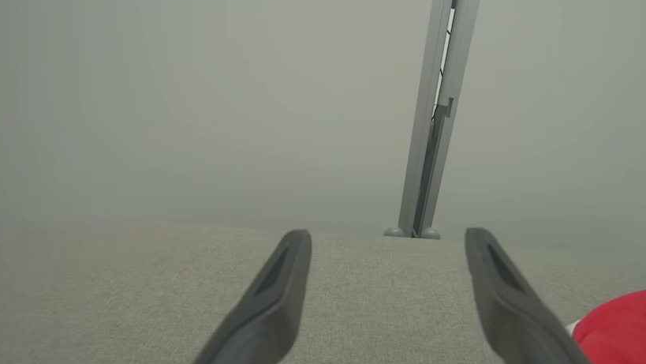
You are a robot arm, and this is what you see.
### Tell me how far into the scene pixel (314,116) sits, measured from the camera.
68.9 cm.

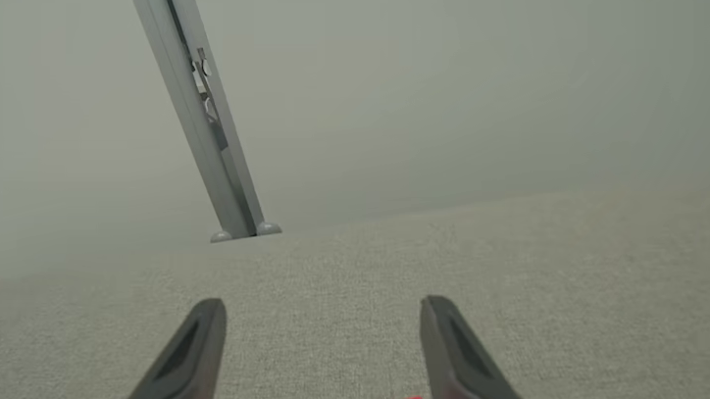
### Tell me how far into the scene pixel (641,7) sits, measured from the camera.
58.6 cm.

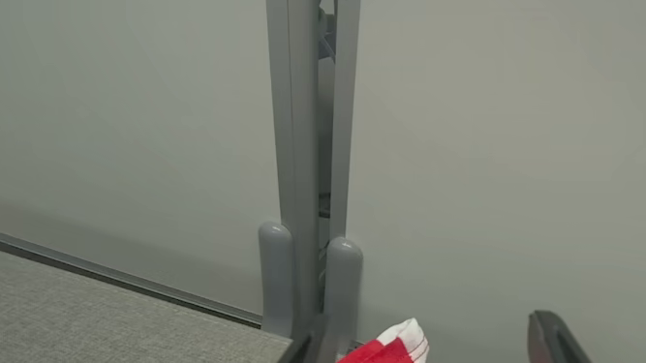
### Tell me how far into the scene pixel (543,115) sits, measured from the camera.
35.7 cm.

